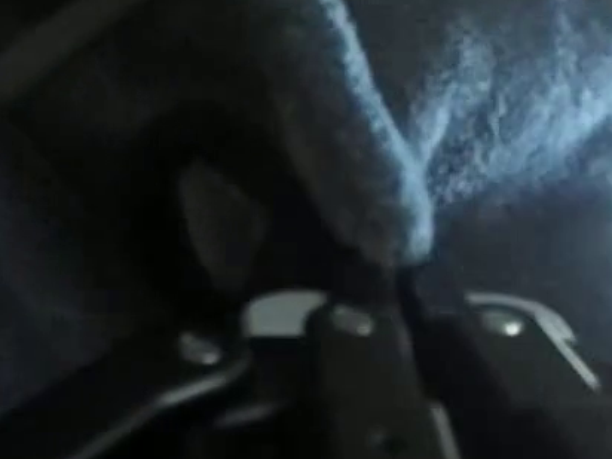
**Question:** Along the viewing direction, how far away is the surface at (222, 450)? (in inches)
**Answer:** About 4.8 in.

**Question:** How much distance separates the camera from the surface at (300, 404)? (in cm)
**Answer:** Roughly 11.2 cm.

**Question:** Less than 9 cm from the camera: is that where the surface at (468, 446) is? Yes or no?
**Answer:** no

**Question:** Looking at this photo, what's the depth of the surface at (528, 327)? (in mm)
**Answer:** Roughly 134 mm from the viewpoint.

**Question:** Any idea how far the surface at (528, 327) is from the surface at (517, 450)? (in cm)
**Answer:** Looks like 2.3 cm.

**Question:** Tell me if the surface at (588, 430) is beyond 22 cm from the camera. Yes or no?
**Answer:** no

